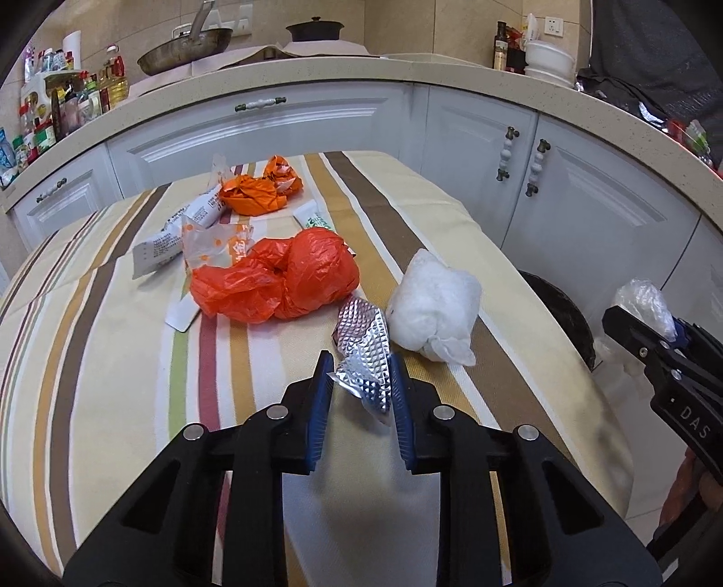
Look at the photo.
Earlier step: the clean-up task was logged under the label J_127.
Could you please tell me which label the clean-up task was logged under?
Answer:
The clean-up task was logged under the label J_127.
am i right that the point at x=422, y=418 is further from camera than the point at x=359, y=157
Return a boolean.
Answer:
false
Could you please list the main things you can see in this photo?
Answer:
There are crumpled red, orange, white and silver items on a striped tablecloth, a black gripper, white cabinets, and a counter with a pan, a pot and bottles.
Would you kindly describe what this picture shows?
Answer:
A black gripper reaches towards a crumpled silver wrapper among other crumpled items on a striped tablecloth, in a kitchen with white cabinets.
